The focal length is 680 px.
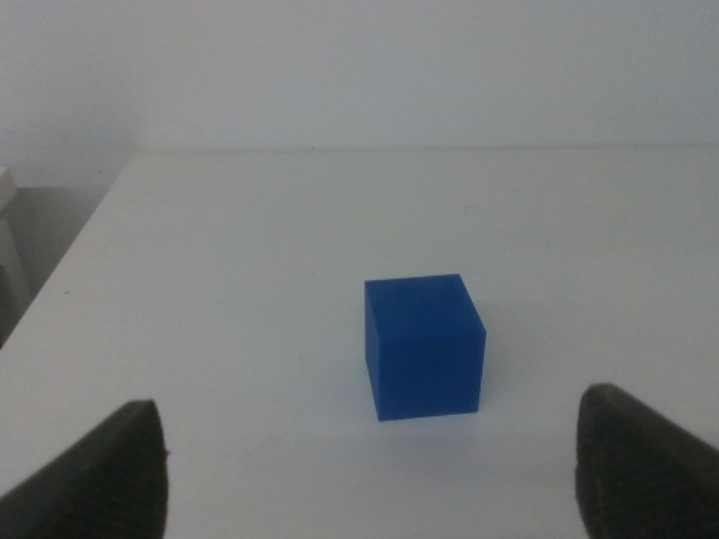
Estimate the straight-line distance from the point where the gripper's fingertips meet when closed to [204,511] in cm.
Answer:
20.0

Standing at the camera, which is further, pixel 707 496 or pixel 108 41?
pixel 108 41

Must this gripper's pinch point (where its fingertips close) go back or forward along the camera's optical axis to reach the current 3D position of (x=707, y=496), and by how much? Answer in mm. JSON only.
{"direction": "back", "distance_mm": 40}

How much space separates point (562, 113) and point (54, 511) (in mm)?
608

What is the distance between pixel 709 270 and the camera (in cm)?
45.1

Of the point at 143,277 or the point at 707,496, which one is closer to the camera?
the point at 707,496

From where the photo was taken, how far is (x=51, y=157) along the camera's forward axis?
25.39 inches

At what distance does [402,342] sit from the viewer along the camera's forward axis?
30.7cm

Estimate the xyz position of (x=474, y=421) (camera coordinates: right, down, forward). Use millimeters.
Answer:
(57, 75, 336)

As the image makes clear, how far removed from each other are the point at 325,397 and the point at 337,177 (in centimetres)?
28.4

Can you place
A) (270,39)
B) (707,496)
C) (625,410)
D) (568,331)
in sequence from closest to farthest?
(707,496), (625,410), (568,331), (270,39)

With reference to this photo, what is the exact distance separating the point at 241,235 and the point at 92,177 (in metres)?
0.237

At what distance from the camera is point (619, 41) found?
0.588 metres

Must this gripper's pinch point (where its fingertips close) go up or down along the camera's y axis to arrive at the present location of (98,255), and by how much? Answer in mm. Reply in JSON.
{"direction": "up", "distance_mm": 41}

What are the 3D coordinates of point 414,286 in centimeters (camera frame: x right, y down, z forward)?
(2.8, 0.9, 34.2)

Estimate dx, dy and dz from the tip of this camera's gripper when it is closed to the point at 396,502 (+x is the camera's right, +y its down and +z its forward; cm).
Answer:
(1.3, 7.0, 17.5)

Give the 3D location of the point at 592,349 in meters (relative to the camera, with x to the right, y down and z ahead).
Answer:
(0.131, 0.045, 0.383)

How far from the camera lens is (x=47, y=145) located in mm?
638

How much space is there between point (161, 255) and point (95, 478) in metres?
0.406

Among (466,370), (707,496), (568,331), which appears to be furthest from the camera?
(568,331)

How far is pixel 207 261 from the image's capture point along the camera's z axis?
47.3cm

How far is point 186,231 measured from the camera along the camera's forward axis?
51.3 cm

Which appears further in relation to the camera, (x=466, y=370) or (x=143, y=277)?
(x=143, y=277)

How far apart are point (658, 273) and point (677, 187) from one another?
0.483 feet

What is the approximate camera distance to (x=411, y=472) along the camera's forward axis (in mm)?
309

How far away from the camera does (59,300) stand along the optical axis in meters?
0.437

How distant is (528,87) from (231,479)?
0.448m
